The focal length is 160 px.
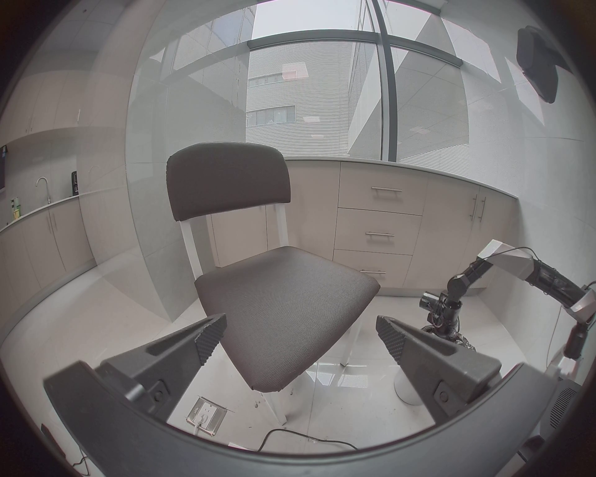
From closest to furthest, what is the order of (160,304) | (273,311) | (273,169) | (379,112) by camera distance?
(273,311) < (273,169) < (160,304) < (379,112)

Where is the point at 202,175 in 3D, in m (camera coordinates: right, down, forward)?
(-0.245, -0.164, 0.355)

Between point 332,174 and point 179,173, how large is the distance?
62.4 centimetres

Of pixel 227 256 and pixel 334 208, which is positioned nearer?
pixel 334 208

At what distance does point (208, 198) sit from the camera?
379 millimetres

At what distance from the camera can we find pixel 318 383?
19.24 inches

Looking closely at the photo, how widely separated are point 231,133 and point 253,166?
2.873 ft

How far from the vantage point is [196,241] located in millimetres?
868

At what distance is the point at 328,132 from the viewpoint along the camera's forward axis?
1078 mm

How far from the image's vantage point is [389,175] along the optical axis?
2.187ft

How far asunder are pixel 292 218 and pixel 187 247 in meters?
0.547

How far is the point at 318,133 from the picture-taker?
1098 millimetres

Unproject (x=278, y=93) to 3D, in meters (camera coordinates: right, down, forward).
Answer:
(-0.169, -1.202, 1.021)

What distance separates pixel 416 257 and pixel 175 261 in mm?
1312

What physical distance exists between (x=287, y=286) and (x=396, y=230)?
0.673 m

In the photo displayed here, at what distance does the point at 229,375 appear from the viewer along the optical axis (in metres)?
0.496

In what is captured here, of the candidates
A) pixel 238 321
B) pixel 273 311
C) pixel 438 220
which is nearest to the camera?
pixel 238 321

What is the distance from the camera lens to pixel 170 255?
67.7 cm

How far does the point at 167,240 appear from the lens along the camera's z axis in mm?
650

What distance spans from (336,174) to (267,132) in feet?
2.807

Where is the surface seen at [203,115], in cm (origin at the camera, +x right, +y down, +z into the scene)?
(-55.8, -73.0, 70.8)

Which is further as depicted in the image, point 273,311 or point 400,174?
point 400,174

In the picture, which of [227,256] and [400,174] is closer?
[400,174]
